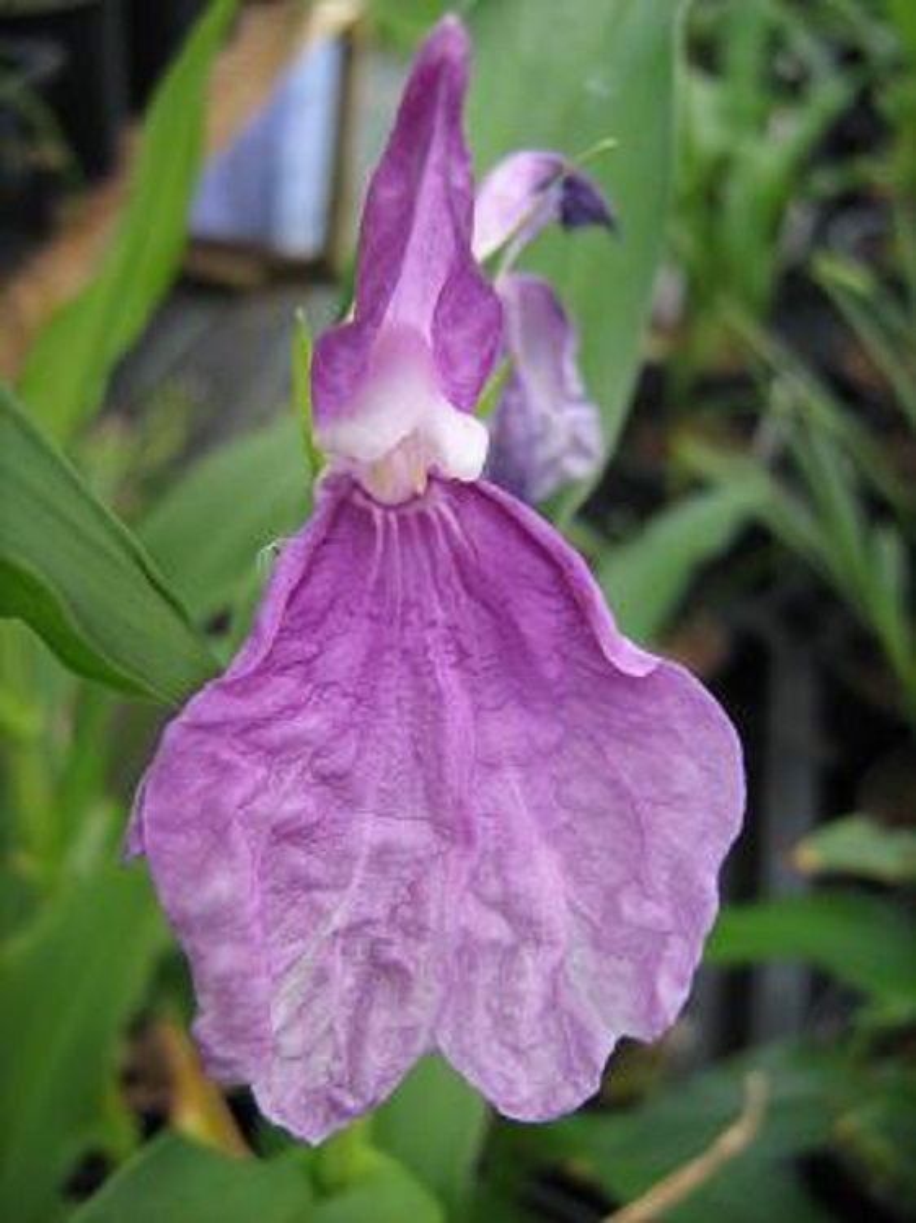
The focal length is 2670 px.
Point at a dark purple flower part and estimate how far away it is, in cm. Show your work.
Position in the image: (431, 737)
Endpoints: (431, 36), (496, 1104)
Apparent span = sqrt((496 - 431)**2 + (1104 - 36)**2) = 1070 px
True span ~ 7.2 cm
Distance from the camera = focal length * true span / apparent span = 2670 * 7.2 / 1070 = 18.0 cm
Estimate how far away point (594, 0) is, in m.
0.258
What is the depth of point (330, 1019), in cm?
17.8
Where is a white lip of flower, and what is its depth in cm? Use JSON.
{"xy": [403, 429], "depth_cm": 18.5}
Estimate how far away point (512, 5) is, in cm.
25.9
